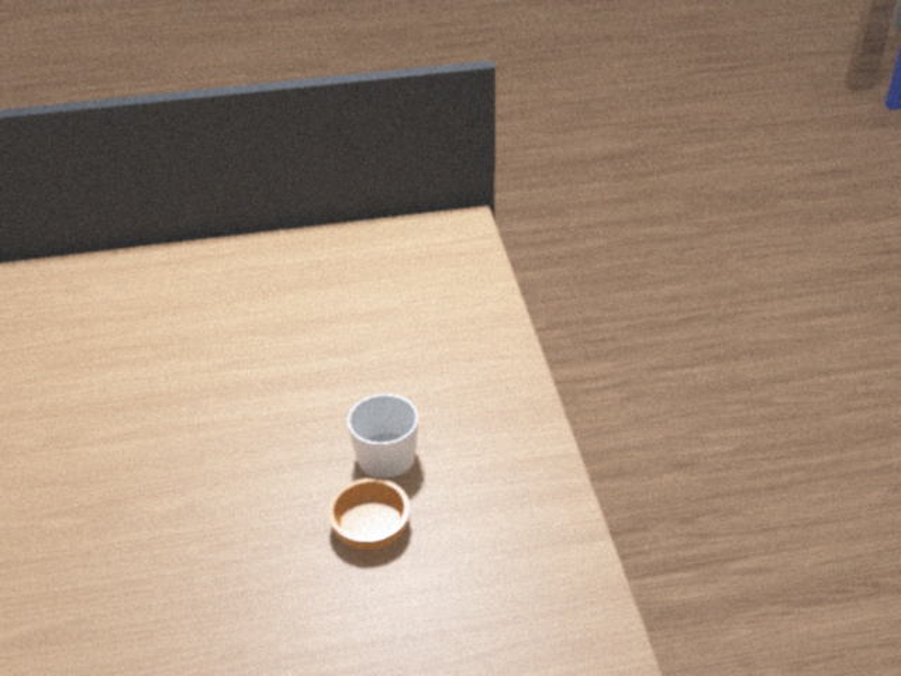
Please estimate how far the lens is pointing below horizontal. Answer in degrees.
Approximately 40 deg.
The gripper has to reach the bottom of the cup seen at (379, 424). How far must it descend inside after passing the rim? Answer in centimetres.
Approximately 4.8 cm.
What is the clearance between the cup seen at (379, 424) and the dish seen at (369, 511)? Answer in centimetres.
Approximately 1.7 cm.
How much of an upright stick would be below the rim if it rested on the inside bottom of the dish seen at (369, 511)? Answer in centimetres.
Approximately 1.9 cm.
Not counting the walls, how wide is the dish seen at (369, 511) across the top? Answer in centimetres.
Approximately 6.6 cm.
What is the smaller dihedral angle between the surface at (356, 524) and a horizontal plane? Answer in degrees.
Approximately 0 deg.
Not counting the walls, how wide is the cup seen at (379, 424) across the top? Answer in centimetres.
Approximately 6.4 cm.
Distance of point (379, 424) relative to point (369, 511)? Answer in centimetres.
Approximately 10.1 cm.
